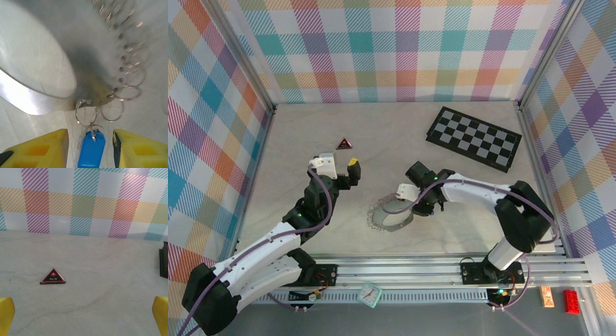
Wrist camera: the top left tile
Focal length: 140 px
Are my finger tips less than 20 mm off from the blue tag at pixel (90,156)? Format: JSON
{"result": false}
